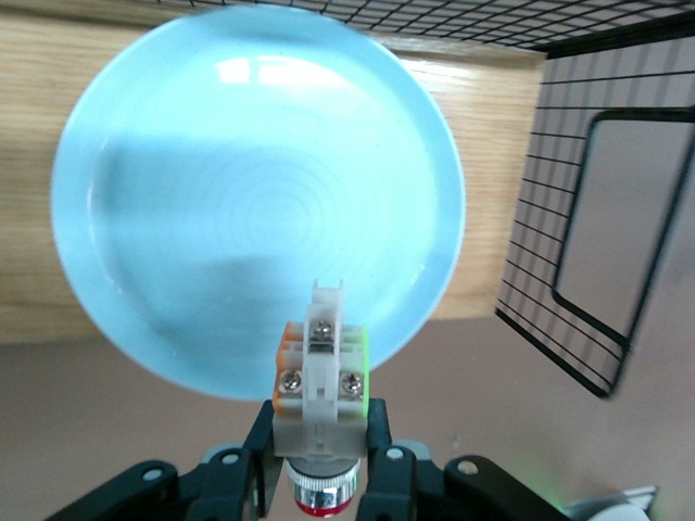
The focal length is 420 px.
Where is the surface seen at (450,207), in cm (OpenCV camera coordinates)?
(5.7, -3.3, 24.2)

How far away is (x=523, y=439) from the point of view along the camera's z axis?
586mm

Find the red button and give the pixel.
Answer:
(324, 511)

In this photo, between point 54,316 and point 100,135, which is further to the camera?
point 54,316

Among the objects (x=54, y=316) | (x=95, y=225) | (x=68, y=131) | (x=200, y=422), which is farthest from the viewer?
(x=200, y=422)

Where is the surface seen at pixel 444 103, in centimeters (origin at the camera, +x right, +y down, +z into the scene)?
(5.3, -9.2, 23.9)

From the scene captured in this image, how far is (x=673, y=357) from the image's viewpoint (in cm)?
59.8

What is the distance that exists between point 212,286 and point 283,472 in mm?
102

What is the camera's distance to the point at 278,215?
0.22 metres

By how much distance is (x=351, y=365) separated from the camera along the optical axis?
0.433 feet

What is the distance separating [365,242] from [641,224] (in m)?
0.43

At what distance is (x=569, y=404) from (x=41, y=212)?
0.64 metres

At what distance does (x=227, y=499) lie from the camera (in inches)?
3.62

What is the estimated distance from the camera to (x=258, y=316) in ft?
0.78

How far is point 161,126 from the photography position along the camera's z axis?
0.19 meters

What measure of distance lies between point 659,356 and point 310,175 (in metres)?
0.62

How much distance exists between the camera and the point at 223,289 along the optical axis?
22.8cm

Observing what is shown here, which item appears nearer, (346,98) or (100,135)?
(100,135)
